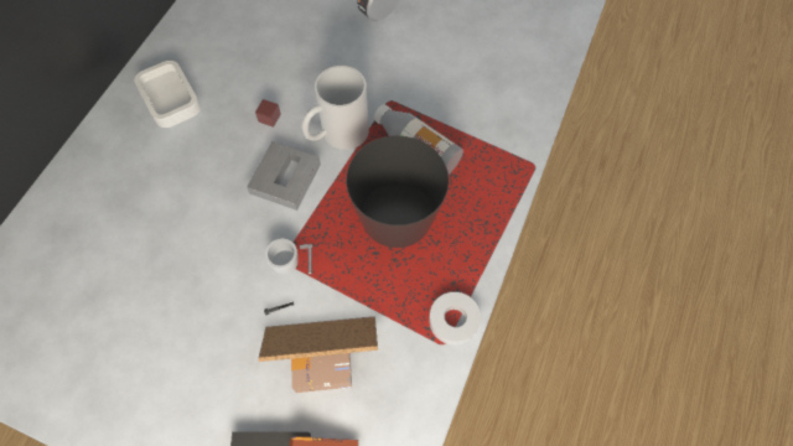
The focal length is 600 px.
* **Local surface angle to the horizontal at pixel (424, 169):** 82 deg
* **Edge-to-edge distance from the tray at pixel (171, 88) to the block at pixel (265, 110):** 10.2 centimetres
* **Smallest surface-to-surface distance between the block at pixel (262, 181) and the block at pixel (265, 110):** 4.1 centimetres
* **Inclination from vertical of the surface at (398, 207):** 90 deg
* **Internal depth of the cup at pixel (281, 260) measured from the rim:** 2.9 centimetres
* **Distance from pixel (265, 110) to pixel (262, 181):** 12.6 centimetres
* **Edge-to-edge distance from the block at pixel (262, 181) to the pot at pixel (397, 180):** 8.7 centimetres
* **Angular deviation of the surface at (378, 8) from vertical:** 0 deg
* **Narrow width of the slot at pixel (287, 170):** 2.1 centimetres
